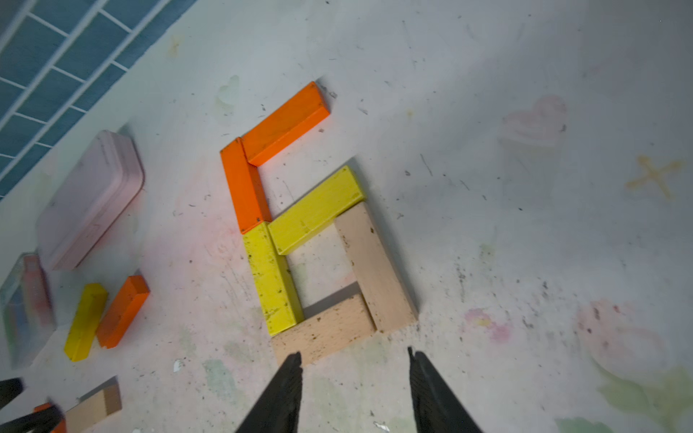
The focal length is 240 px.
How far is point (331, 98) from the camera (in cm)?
22.6
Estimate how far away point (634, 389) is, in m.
0.132
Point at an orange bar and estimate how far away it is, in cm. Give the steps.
Pixel: (244, 181)
Endpoints: (231, 142), (256, 225)
Span in the image = √((256 − 231)² + (225 − 142)²) = 87 px
True span ≈ 8.8 cm
Distance = focal length × true span ÷ span in the image = 240 × 8.8 ÷ 87 = 24.3 cm
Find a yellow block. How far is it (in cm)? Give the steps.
Pixel: (311, 214)
Endpoints: (273, 240), (356, 181)
Span in the image = √((356 − 273)² + (240 − 181)²) = 102 px
True span ≈ 8.9 cm
Distance = focal length × true span ÷ span in the image = 240 × 8.9 ÷ 102 = 20.9 cm
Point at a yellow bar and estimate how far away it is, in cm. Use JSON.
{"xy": [95, 295], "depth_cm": 31.8}
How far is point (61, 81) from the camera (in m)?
0.376
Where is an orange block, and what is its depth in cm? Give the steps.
Pixel: (301, 113)
Endpoints: (246, 155), (322, 97)
Span in the image = √((322 − 246)² + (155 − 97)²) = 96 px
True span ≈ 9.0 cm
Distance = focal length × true span ÷ span in the image = 240 × 9.0 ÷ 96 = 22.5 cm
